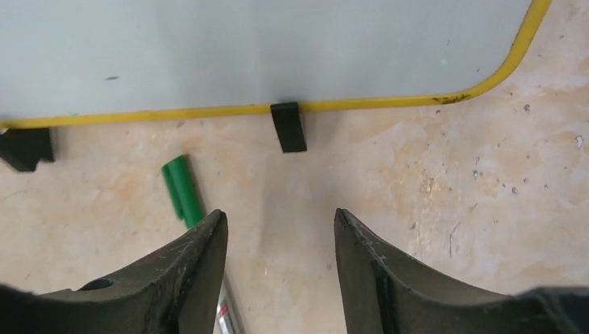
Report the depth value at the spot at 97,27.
Looks like 0.136 m.
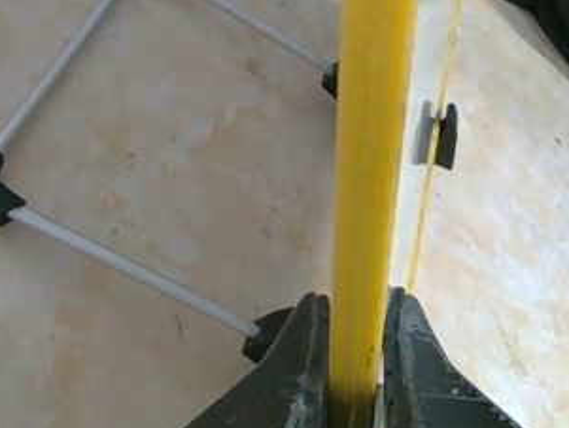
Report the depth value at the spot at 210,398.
Looks like 0.257 m.
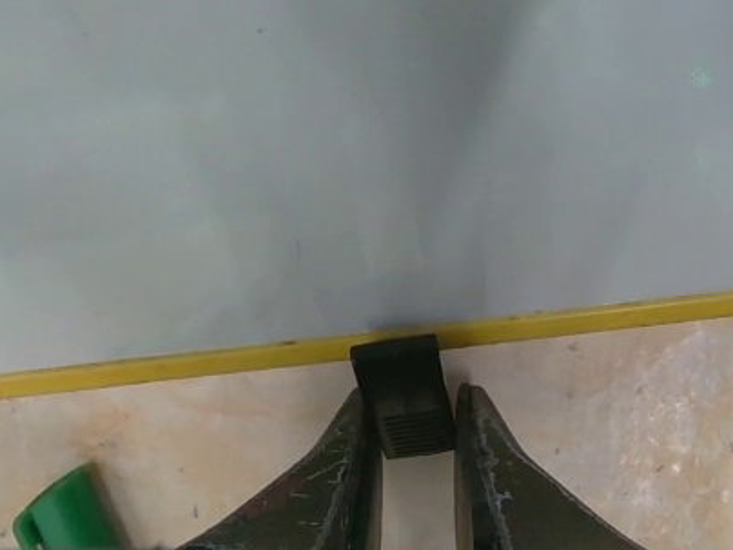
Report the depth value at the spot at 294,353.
Looks like 0.122 m.
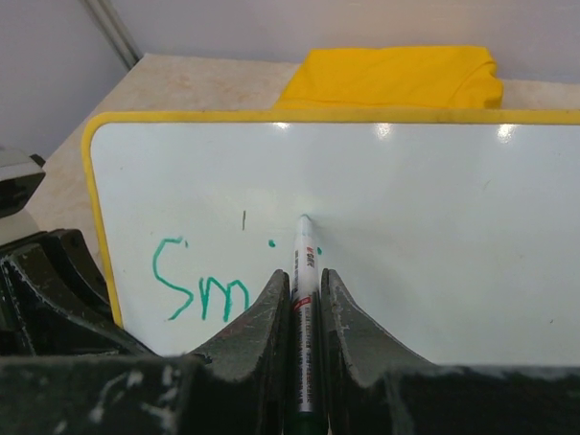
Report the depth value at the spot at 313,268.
Looks like 0.152 m.
